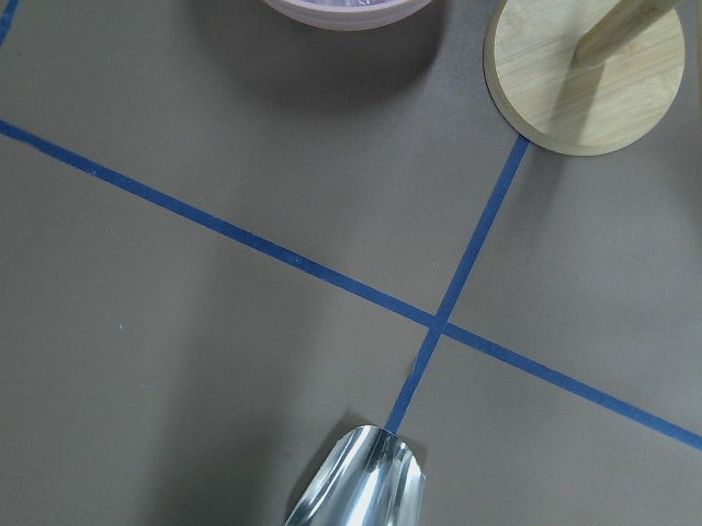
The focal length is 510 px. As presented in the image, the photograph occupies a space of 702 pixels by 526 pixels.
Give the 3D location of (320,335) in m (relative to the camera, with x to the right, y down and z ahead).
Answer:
(-0.024, 0.057, 0.385)

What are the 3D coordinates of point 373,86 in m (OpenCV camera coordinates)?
(0.016, -0.135, 0.389)

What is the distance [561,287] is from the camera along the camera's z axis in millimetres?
388

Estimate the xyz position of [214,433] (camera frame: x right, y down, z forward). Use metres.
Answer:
(-0.104, 0.130, 0.383)

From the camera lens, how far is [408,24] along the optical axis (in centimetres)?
39.0

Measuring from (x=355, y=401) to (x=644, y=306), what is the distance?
23.3 cm

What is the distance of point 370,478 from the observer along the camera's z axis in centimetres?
37.0

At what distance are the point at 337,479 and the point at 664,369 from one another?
0.26 m

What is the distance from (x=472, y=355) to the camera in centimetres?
38.6

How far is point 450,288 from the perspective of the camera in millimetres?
387

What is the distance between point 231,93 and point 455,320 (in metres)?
0.24

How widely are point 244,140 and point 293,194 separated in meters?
0.06

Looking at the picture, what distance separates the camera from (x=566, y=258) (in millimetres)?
388

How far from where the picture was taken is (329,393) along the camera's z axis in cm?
38.5

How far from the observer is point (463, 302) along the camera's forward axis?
387 millimetres

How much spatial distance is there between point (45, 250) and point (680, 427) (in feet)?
1.65

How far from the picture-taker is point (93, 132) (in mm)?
386

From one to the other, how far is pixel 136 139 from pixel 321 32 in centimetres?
16.4
